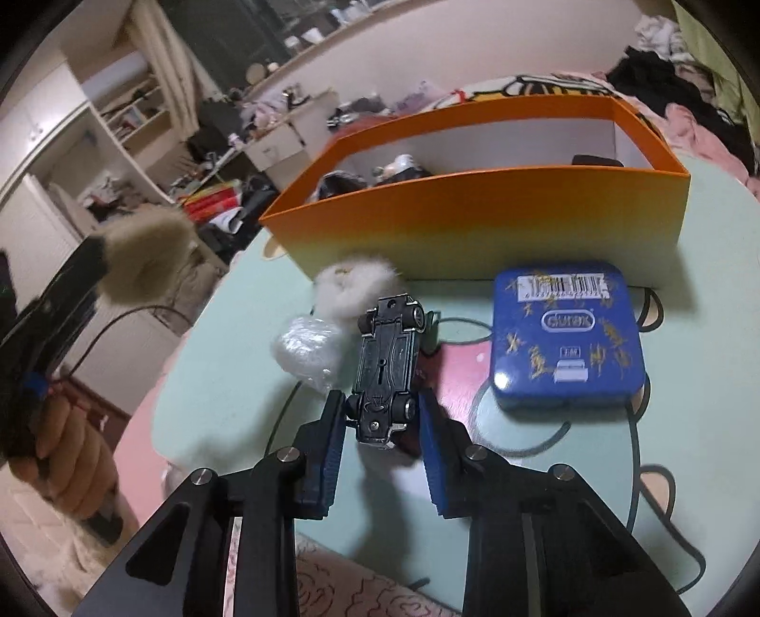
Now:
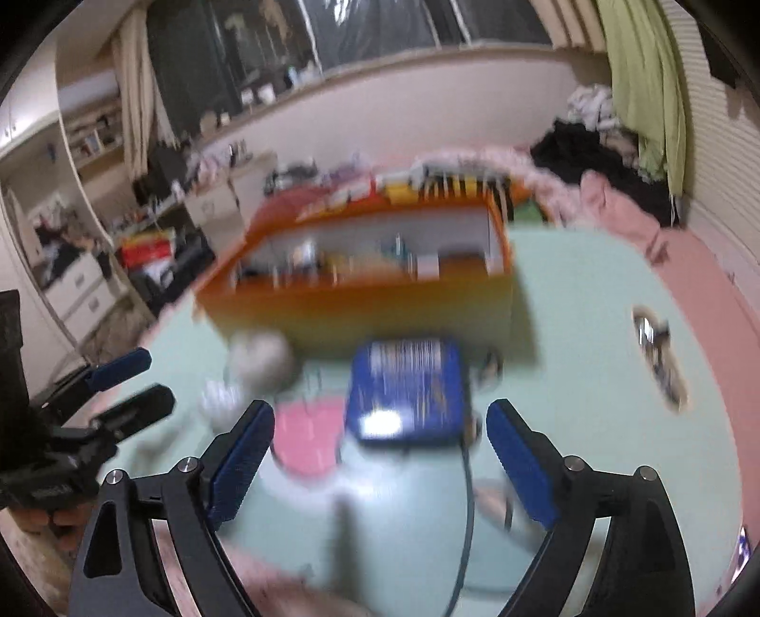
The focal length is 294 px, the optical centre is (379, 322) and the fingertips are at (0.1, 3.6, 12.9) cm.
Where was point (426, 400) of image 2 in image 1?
[599, 345]
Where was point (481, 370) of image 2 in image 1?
[643, 314]
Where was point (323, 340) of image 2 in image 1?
[439, 271]
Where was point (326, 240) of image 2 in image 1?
[422, 148]
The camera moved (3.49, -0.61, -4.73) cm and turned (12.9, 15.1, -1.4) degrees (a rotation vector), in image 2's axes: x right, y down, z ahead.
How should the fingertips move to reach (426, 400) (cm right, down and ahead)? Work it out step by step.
In image 1: (599, 345)
Lens distortion: too large to triangulate
Estimated depth: about 14.8 cm
Right of the camera: about 2.4 cm
Down from the camera: about 4.1 cm
Offset = (right, down, depth) - fingertips = (2.4, 4.1, 14.8) - (0.1, 3.6, 12.9) = (2.3, 0.5, 1.9) cm
Between the fingers? no
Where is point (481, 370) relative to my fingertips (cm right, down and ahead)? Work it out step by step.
In image 1: (643, 314)
Lens distortion: too large to triangulate
Estimated depth: about 17.8 cm
Right of the camera: about 6.5 cm
Down from the camera: about 3.1 cm
Offset = (right, down, depth) - fingertips = (6.5, 3.1, 17.8) - (0.1, 3.6, 12.9) = (6.4, -0.5, 4.9) cm
Between the fingers? no
